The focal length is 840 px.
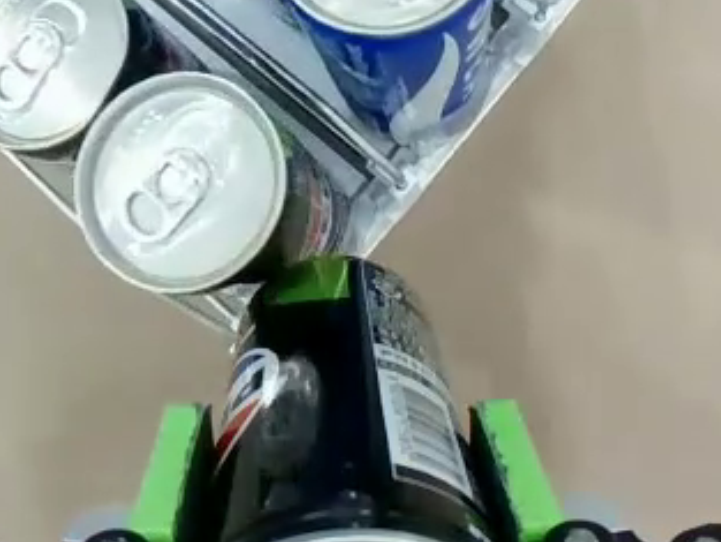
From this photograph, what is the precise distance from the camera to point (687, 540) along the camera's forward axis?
0.10 meters

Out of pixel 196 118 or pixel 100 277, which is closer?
pixel 196 118

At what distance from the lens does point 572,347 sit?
0.30m

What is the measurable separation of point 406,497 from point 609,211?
0.705 feet

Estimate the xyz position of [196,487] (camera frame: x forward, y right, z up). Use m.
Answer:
(0.129, -0.026, -0.035)

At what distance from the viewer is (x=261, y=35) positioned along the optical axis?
0.31 meters

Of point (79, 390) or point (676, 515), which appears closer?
point (676, 515)

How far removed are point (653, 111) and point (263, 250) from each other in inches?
7.18

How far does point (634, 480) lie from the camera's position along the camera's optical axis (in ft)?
0.97

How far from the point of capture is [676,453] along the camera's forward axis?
29.6 cm

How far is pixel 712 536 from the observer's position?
0.10m

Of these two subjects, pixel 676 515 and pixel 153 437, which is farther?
pixel 153 437

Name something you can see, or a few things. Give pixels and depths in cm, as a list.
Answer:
- black can (339, 432): 12.5 cm

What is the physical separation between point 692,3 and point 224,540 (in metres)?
0.28

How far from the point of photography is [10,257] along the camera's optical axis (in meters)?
0.33

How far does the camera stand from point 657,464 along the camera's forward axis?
0.30 m

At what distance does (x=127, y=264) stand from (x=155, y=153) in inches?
1.06

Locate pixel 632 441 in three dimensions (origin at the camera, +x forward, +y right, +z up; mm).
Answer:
(298, 102, -66)
